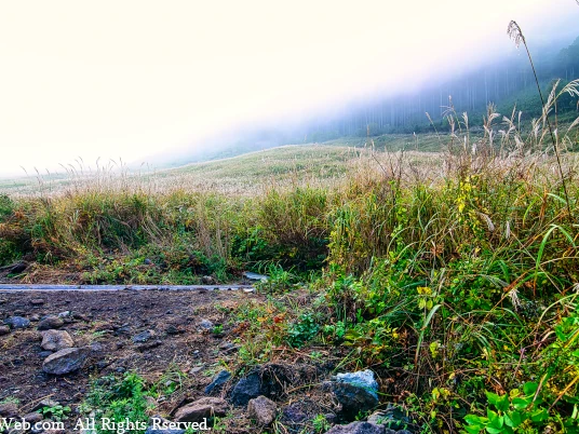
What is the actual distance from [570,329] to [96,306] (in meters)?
3.87

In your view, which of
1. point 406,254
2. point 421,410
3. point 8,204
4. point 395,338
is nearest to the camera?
point 421,410

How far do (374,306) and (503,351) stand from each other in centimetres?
82

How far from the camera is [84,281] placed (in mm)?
5003

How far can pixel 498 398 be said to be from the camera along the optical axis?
1.31 m

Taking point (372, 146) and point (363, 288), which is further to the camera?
point (372, 146)

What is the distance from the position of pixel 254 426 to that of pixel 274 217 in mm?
4175

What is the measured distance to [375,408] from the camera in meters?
1.97

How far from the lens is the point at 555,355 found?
141cm

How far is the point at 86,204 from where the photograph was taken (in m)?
6.87

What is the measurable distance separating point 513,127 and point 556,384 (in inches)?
78.0

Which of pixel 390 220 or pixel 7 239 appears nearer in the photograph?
pixel 390 220

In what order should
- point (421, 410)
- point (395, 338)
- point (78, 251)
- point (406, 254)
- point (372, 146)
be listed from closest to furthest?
1. point (421, 410)
2. point (395, 338)
3. point (406, 254)
4. point (372, 146)
5. point (78, 251)

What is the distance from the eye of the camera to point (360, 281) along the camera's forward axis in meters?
2.72

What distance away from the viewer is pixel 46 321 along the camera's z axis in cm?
330

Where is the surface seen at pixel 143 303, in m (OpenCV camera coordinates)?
(-1.51, 0.90, 3.91)

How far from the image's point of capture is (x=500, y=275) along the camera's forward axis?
7.07 feet

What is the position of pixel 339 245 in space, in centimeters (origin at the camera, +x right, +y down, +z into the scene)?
(47, 27, 358)

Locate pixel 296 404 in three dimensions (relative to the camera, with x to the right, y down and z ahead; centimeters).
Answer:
(4, 99, 201)

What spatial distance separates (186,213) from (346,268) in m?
4.43

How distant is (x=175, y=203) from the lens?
25.3ft

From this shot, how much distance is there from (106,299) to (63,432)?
222 cm
